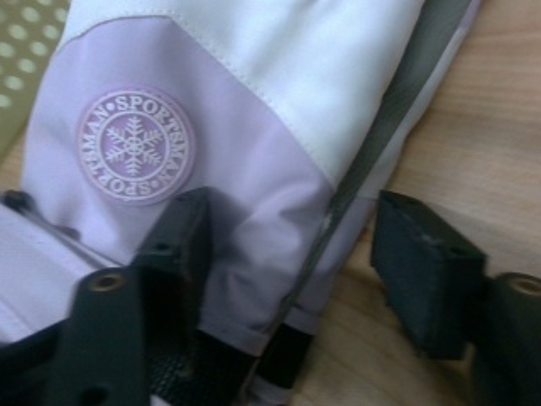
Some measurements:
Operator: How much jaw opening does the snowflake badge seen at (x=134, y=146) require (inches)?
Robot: Approximately 1.3 in.
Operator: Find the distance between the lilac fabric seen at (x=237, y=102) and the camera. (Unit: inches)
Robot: 3.9 in, roughly.
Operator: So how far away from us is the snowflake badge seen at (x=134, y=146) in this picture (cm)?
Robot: Its depth is about 10.0 cm.
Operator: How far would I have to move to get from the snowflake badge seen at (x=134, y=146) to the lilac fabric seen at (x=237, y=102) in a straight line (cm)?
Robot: It's about 3.0 cm.
